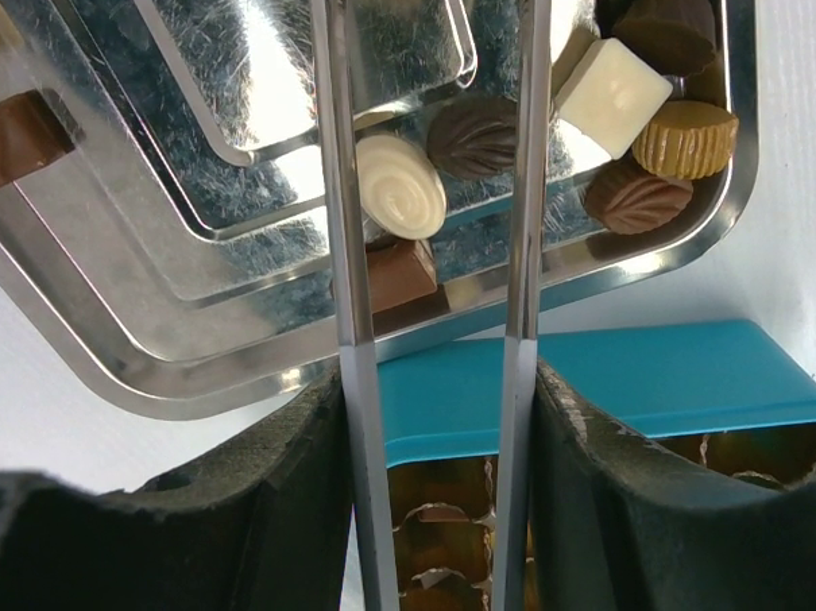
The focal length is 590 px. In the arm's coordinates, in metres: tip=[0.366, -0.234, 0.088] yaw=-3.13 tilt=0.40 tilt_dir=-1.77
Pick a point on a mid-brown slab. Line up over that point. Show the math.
Mid-brown slab: pixel (399, 270)
Spot straight below the gripper: (425, 263)
Error right in the image ≈ -0.009 m
Error up in the image ≈ -0.002 m
Image right, in the arm's axes = (cos(yaw), sin(yaw)) = (cos(-3.13), sin(-3.13)) = (-1.000, -0.012)
Image up, in the arm's axes = (-sin(yaw), cos(yaw)) = (0.012, -1.000)
Move = error right × image right + error up × image up = -0.009 × (-1.000, -0.012) + (-0.002) × (0.012, -1.000) = (0.009, 0.002) m
New position = tip + move = (0.366, -0.234) + (0.009, 0.002) = (0.375, -0.232) m
Distance to move = √(0.009² + 0.002²) = 0.009 m
Lined up before the move (within 0.02 m)? 0.009 < 0.02, so yes
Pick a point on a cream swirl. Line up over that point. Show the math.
Cream swirl: pixel (401, 186)
Spot straight below the gripper: (425, 263)
Error right in the image ≈ -0.008 m
Error up in the image ≈ 0.027 m
Image right, in the arm's axes = (cos(yaw), sin(yaw)) = (cos(-3.13), sin(-3.13)) = (-1.000, -0.012)
Image up, in the arm's axes = (-sin(yaw), cos(yaw)) = (0.012, -1.000)
Move = error right × image right + error up × image up = -0.008 × (-1.000, -0.012) + 0.027 × (0.012, -1.000) = (0.008, -0.027) m
New position = tip + move = (0.366, -0.234) + (0.008, -0.027) = (0.374, -0.261) m
Distance to move = √(0.008² + (-0.027)²) = 0.028 m
Lined up before the move (within 0.02 m)? 0.028 ≥ 0.02, so no
